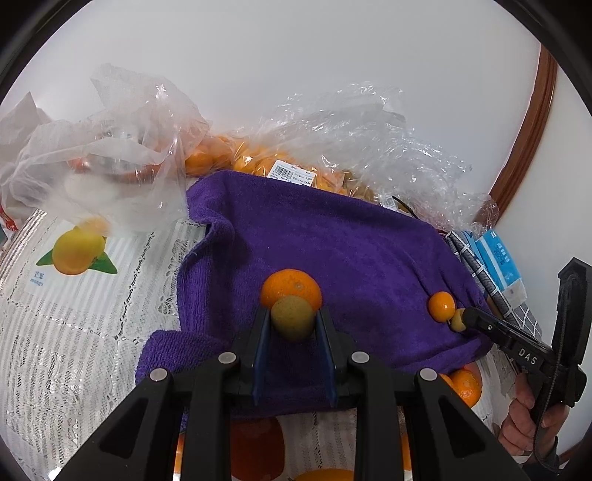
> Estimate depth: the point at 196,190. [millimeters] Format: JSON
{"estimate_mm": 191}
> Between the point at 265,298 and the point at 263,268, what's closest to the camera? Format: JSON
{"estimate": "point at 265,298"}
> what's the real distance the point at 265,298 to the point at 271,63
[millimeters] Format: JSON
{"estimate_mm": 344}
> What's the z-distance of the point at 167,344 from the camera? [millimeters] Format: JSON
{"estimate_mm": 80}
